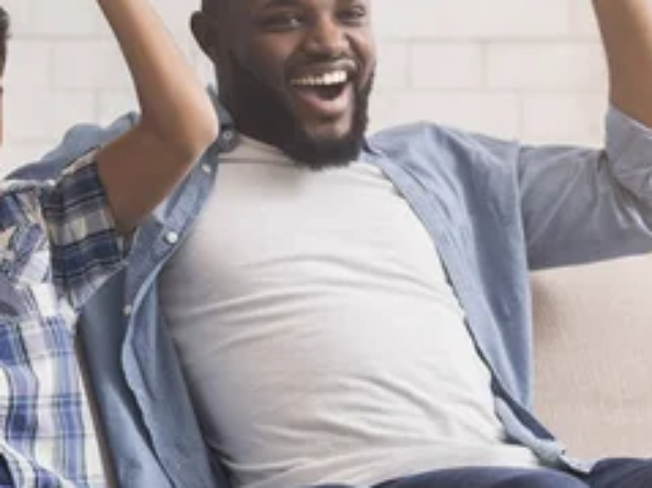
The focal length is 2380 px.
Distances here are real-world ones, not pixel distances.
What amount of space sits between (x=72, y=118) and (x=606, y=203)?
1.63m

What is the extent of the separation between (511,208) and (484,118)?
163 cm

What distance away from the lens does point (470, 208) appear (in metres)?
2.82

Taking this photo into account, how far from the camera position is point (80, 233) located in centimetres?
251

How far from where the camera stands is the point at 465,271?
108 inches

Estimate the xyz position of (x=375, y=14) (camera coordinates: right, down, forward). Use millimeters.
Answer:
(89, -416, 4333)

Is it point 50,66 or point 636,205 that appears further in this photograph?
point 50,66

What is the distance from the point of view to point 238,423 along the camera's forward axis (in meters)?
2.57

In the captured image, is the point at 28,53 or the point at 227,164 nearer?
the point at 227,164

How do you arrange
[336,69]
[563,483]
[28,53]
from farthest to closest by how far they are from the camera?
1. [28,53]
2. [336,69]
3. [563,483]

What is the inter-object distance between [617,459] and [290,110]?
0.53 metres

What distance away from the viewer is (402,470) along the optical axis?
2491 mm

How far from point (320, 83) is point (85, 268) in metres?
0.36

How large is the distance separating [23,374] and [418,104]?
6.74 feet

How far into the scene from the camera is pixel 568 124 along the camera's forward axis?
447 centimetres

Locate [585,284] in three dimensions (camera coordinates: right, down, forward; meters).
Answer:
(0.32, 0.05, 2.94)

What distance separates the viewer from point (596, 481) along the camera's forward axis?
2.54m

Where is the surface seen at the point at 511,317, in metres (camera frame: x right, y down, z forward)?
(0.21, 0.09, 2.77)

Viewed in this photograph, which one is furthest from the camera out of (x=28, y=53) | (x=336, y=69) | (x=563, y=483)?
(x=28, y=53)

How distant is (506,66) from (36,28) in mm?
880

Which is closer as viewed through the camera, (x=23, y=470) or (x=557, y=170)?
(x=23, y=470)

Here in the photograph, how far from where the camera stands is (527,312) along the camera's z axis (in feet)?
9.11

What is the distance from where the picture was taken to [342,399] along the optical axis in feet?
8.34
